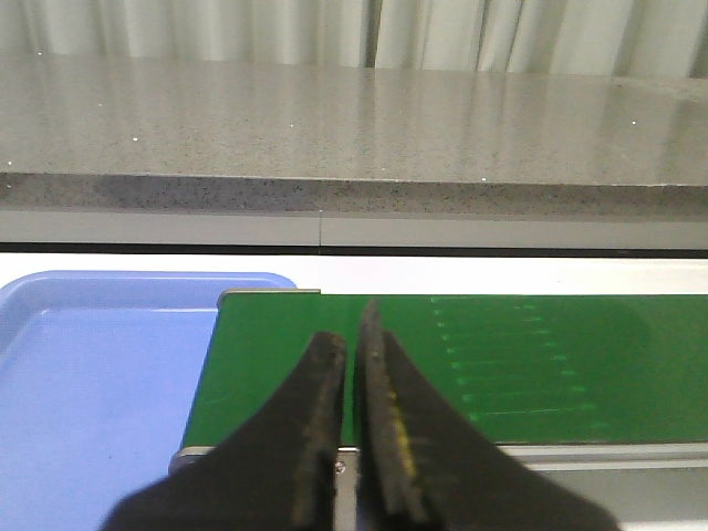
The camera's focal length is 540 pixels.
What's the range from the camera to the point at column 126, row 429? 15.1 in.
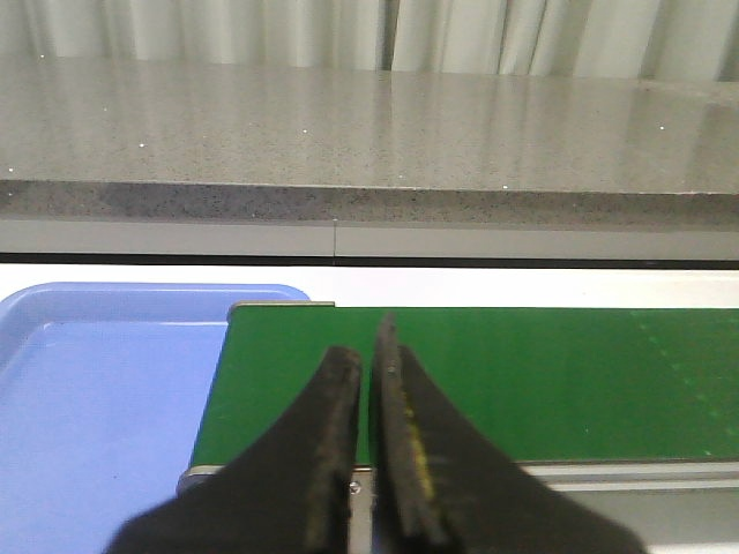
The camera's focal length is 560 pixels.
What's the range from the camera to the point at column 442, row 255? 24.5 in.
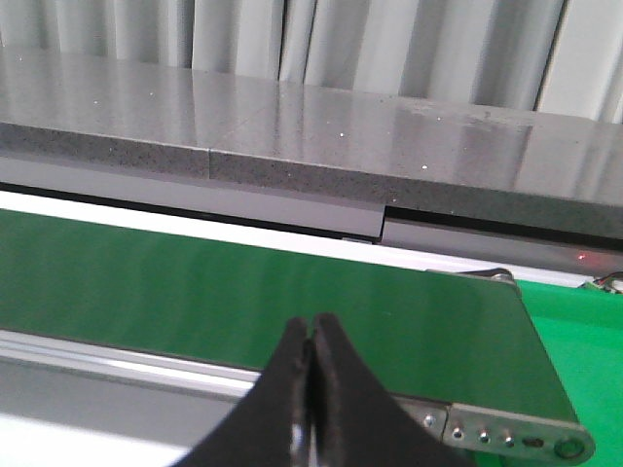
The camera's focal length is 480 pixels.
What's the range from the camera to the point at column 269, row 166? 22.6 in.
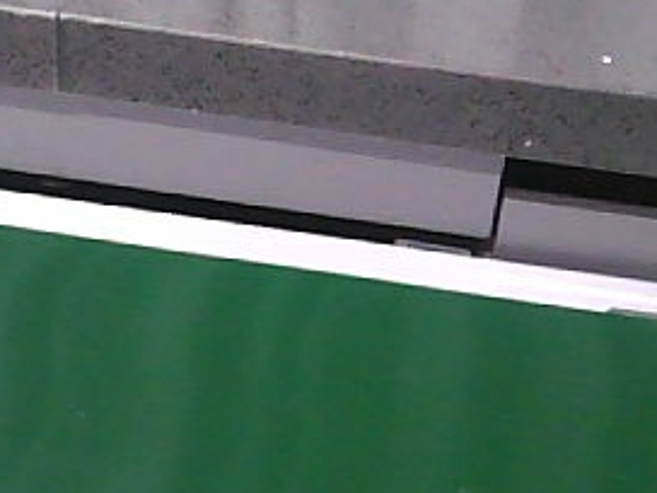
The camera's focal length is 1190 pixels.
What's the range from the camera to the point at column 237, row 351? 14.1 in.
